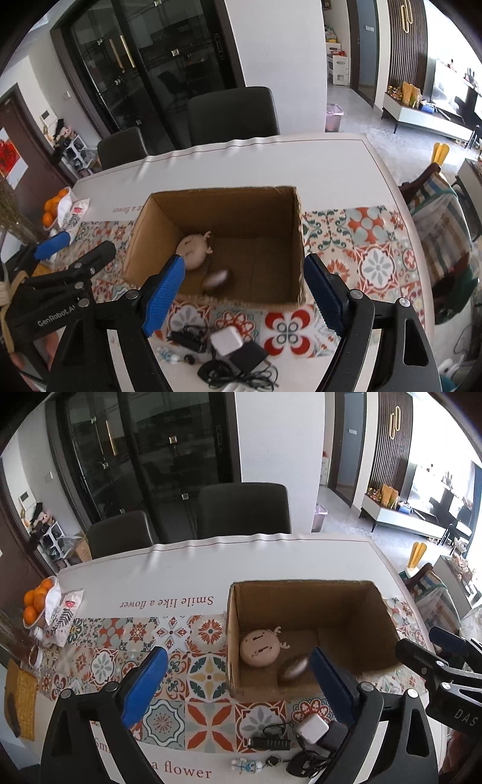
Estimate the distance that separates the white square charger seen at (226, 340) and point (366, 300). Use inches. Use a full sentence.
The segment joining the white square charger seen at (226, 340) and point (366, 300) has a length of 10.2 in.
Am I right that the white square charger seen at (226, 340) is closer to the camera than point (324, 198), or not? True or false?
true
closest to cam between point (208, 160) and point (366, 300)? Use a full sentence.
Depth-wise, of point (208, 160) and point (366, 300), the nearer is point (366, 300).
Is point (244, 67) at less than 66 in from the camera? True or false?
true
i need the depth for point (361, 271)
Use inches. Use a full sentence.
Point (361, 271) is at a depth of 11.2 in.
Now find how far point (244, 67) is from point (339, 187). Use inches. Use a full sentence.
A string stretched from point (339, 187) to point (244, 67) would measure 43.9 in.
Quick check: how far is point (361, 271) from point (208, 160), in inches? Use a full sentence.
The distance of point (361, 271) from point (208, 160) is about 19.7 in.
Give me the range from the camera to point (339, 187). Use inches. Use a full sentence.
Point (339, 187) lies at roughly 15.9 in from the camera.
